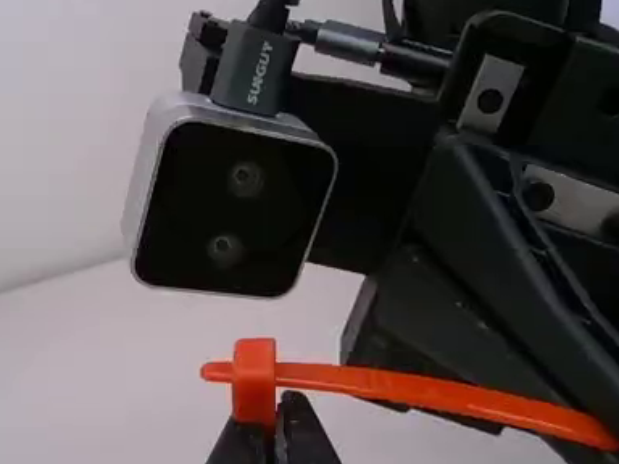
Prompt: Looking at this photo, what's the depth of pixel 473,261? I need it in millimeters. No need to be exact. Spell it out.
Response: one hundred twenty-one millimetres

Prompt: Looking at this photo, what's the depth of pixel 456,292? I need it in millimeters. No need to be exact. Spell it out.
Response: one hundred twenty-five millimetres

Prompt: Looking at this photo, what's the depth of pixel 152,176? I need it in millimeters. No need to be exact. Spell it out.
Response: one hundred thirty millimetres

Prompt: Looking at this photo, what's the depth of pixel 365,218? I need it in millimeters. No need to be exact. Spell it out.
Response: one hundred sixty-two millimetres

